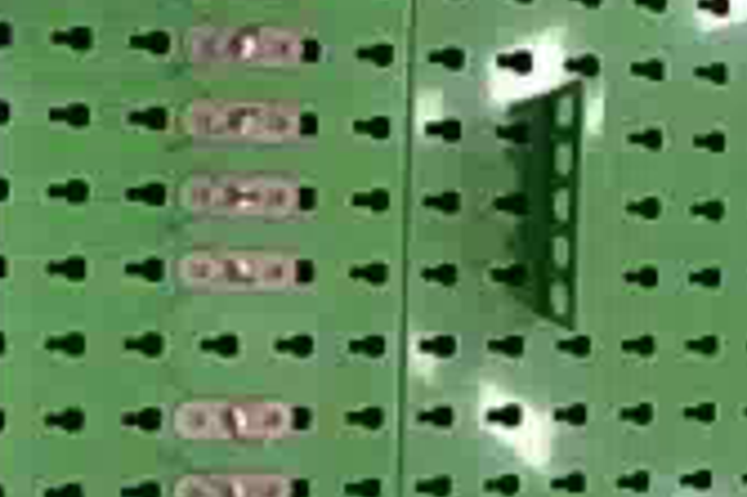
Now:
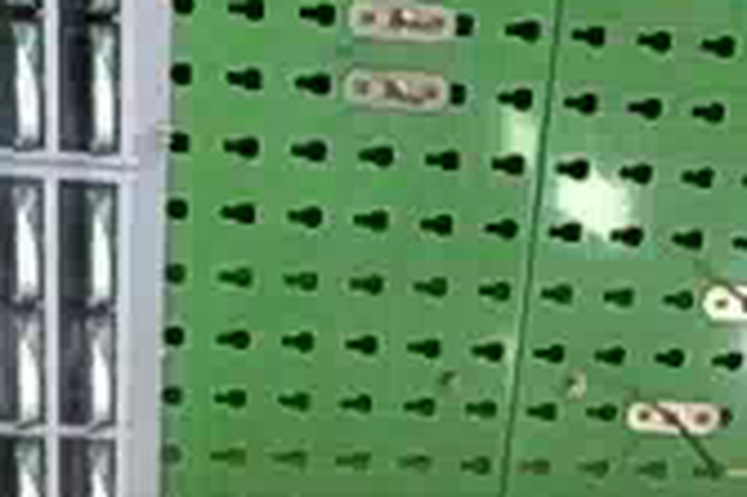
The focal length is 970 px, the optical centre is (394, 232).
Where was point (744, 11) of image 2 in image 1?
[593, 377]
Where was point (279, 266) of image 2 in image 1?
out of view
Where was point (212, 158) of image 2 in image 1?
out of view
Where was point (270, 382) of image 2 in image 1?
out of view
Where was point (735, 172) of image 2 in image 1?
out of view
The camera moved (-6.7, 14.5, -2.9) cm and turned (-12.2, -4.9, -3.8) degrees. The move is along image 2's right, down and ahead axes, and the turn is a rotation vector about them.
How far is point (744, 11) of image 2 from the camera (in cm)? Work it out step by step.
Same point in image 1: (593, 377)
Lens distortion: small
With the camera's turn undone = (593, 377) rotated by (12.2, 4.9, 3.8) degrees = (675, 186)
Shift in y = 186 - 11 = 175 px
Pixels from centre = 186 - 232 = -46 px
Depth = (focal length * move down - pixels from centre * move ahead) / shift = (970 * 14.5 - (-46) * (-2.9)) / 175 = (14065 - 133.4) / 175 = 13931.6 / 175 = 79.6 cm
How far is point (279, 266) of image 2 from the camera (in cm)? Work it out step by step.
Same point in image 1: out of view, so can't triangulate
Depth ≈ 81.2 cm
